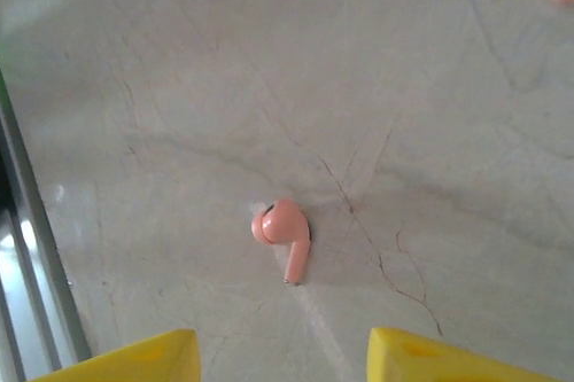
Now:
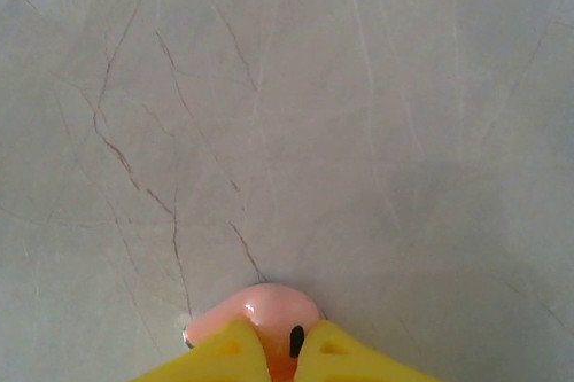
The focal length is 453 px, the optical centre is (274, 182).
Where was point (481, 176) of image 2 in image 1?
out of view
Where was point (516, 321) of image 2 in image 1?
out of view
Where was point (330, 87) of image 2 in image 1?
out of view
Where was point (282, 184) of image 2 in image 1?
out of view
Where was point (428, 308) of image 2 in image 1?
out of view
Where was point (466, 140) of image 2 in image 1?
out of view
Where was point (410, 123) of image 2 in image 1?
out of view
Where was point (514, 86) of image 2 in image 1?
out of view
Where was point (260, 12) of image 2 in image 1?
out of view
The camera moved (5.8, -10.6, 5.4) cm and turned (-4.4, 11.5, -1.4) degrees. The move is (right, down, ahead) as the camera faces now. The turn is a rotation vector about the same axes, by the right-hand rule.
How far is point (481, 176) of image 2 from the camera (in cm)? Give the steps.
In image 1: out of view, so can't triangulate
Estimated depth ~ 9.0 cm
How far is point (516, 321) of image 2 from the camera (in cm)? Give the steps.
In image 1: out of view, so can't triangulate
Estimated depth ~ 8.6 cm
